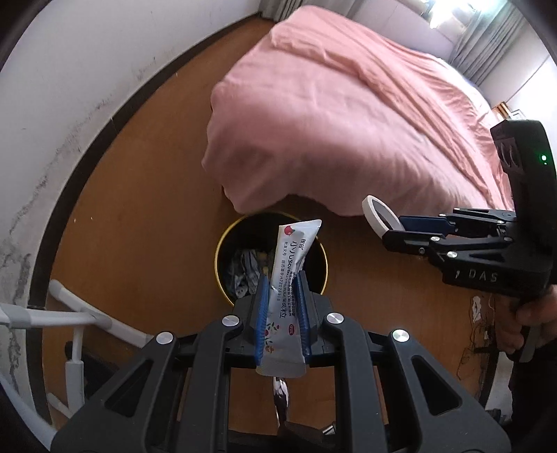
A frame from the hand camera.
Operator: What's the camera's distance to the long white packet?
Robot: 5.3 inches
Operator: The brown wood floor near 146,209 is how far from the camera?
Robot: 24.8 inches
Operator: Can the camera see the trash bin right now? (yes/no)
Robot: yes
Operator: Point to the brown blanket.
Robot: can't see any brown blanket
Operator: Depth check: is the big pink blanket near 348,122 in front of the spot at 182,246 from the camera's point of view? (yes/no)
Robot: yes
